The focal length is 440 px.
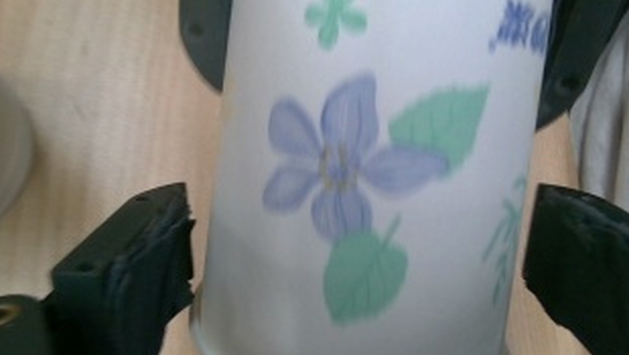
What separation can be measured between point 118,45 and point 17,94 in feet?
0.131

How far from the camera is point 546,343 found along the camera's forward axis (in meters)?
0.170

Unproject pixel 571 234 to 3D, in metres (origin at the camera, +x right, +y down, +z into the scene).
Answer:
(0.044, 0.010, 0.075)

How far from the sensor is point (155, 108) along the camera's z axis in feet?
0.549

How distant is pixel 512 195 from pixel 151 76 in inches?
5.79

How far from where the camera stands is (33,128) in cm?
15.7

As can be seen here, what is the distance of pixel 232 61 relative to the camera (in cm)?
6.7

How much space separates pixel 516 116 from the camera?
6.0 cm

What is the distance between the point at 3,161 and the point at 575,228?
157mm

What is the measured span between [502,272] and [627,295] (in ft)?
0.062

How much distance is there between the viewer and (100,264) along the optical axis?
58 mm

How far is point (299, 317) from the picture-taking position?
0.059 meters

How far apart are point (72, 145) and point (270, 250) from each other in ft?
0.422

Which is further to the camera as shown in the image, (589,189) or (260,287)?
(589,189)

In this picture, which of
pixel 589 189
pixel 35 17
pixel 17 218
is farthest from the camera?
pixel 589 189

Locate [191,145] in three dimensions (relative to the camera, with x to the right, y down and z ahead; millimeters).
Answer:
(-46, -12, 166)

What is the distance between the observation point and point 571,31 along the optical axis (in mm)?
77

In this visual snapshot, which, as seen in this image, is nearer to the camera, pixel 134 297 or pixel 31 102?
pixel 134 297

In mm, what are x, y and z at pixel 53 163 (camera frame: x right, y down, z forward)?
(-92, -5, 155)

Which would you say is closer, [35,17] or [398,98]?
[398,98]

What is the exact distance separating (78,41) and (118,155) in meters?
0.048

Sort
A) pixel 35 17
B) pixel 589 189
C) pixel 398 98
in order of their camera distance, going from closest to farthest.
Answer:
pixel 398 98 < pixel 35 17 < pixel 589 189

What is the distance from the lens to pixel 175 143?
6.50 inches
